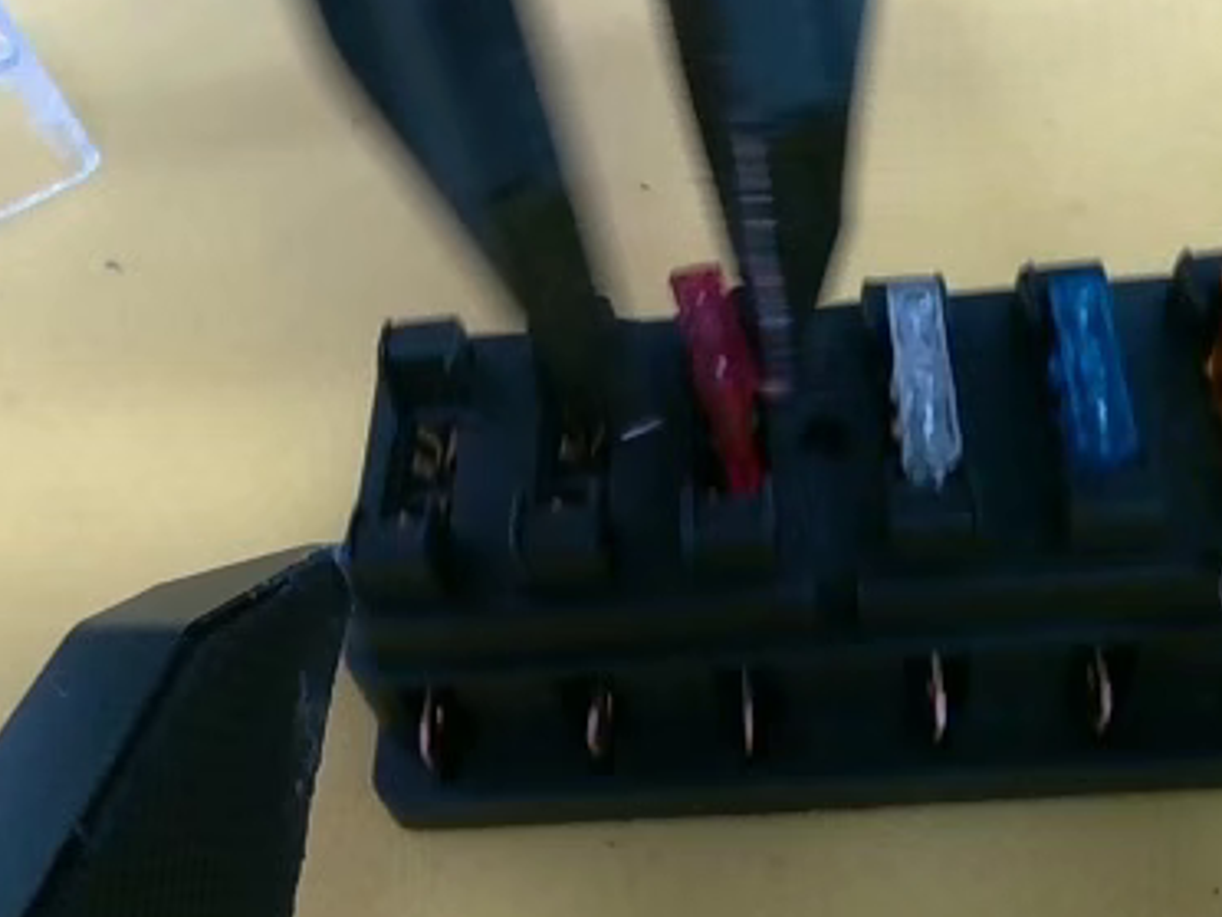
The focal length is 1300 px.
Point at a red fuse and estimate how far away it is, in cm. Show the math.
Location: (721, 363)
Edge pixels: (693, 266), (758, 487)
Apparent span = sqrt((758 - 693)**2 + (487 - 266)**2) = 230 px
Actual span ~ 2.0 cm
Depth = focal length * actual span / apparent span = 1300 * 2.0 / 230 = 11.3 cm
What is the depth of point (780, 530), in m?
0.114
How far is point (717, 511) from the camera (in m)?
0.113
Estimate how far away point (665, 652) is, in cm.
11.7
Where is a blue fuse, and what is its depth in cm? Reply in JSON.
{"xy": [1085, 369], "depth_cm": 11.5}
